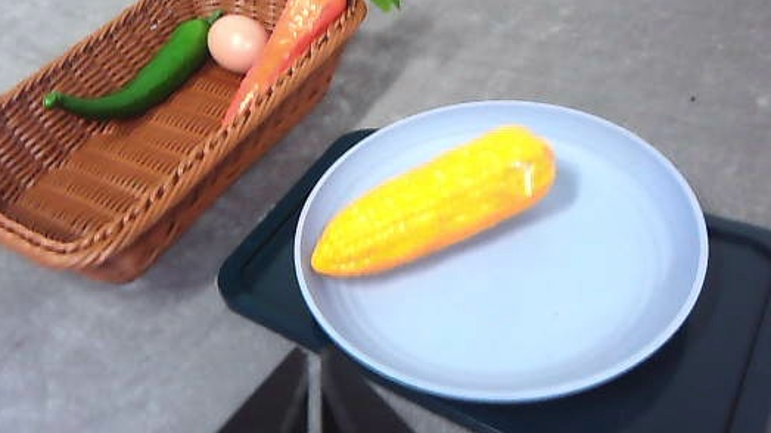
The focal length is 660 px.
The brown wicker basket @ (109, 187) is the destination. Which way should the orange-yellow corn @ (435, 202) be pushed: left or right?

left

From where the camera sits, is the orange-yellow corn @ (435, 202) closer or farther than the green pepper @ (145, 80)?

closer

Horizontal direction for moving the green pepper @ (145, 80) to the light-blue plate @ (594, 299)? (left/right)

right

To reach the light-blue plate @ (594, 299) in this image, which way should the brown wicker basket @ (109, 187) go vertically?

down

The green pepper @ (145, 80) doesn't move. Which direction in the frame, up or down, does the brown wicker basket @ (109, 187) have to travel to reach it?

up

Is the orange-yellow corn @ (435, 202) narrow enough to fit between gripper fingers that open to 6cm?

Yes.

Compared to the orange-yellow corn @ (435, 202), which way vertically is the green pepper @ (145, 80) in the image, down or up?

up

